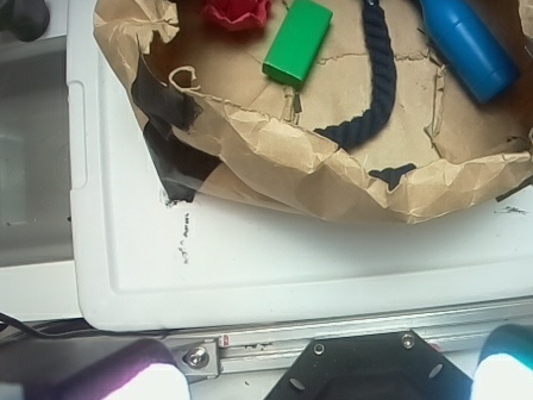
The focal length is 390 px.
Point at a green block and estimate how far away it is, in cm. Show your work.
Location: (298, 41)
Opposite edges: (279, 83), (316, 3)
Size in the image = √((316 - 279)² + (83 - 3)²) = 88 px
Actual size ≈ 6.4 cm
Distance from the camera = focal length · actual size / size in the image = 390 · 6.4 / 88 = 28.4 cm
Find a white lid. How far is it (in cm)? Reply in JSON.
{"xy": [350, 273], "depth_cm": 29.1}
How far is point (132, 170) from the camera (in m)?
0.298
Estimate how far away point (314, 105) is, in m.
0.294
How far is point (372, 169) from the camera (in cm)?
29.1
